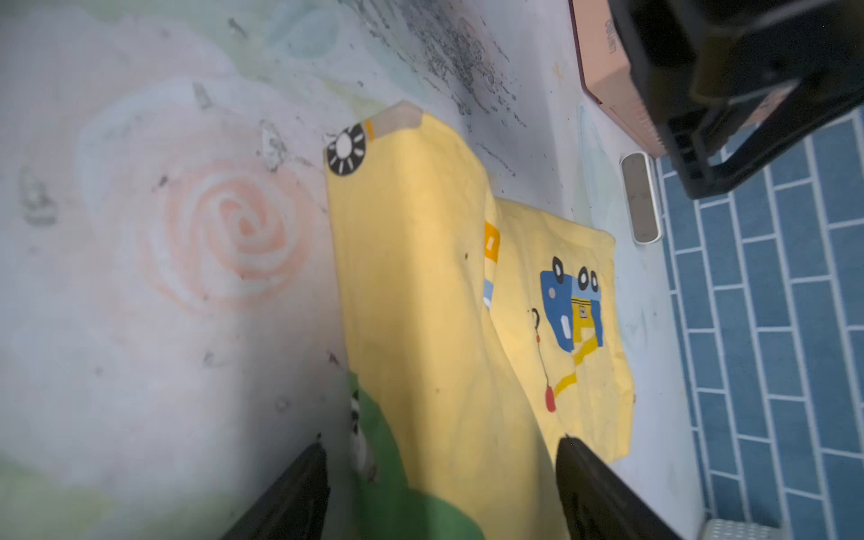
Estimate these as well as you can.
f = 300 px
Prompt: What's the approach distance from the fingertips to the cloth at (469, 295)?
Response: 15 millimetres

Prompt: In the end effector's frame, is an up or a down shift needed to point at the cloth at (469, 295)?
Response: up

